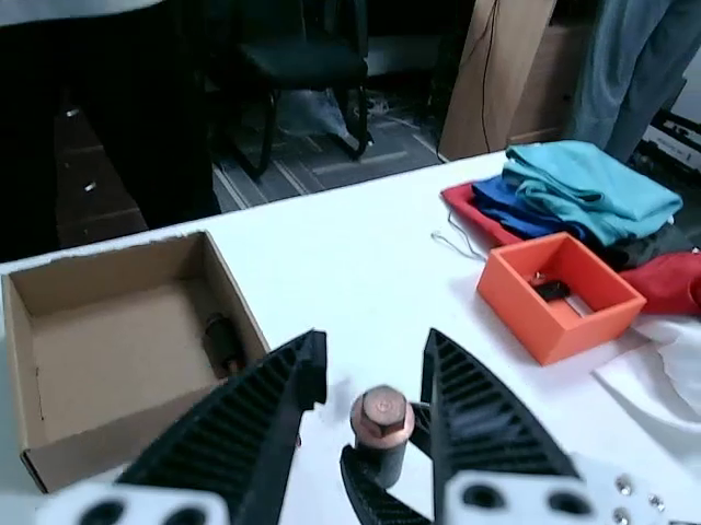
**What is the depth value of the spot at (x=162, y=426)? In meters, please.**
Close to 0.324 m.

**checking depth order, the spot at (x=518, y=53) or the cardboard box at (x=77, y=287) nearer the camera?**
The cardboard box at (x=77, y=287) is closest.

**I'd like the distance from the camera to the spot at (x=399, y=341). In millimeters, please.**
It's roughly 428 mm from the lens.

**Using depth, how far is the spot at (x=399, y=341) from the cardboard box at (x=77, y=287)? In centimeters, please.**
My estimate is 26.7 cm.

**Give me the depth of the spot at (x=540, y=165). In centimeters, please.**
Looks like 56.5 cm.

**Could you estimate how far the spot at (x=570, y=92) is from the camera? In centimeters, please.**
188.4 cm or so.

